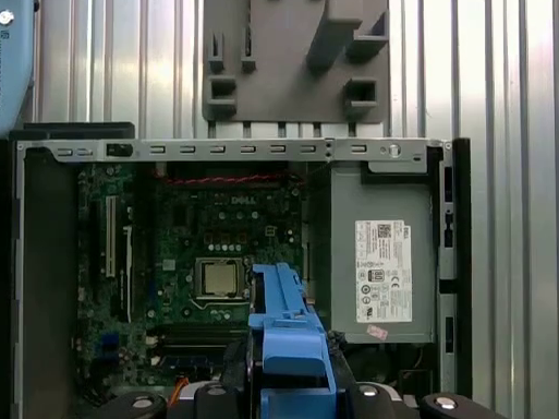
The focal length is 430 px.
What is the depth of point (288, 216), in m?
0.47
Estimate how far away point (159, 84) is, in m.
0.49
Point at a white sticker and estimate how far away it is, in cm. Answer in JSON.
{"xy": [383, 240], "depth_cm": 33.1}
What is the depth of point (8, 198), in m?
0.32
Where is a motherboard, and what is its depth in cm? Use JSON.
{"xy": [172, 246], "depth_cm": 46.9}
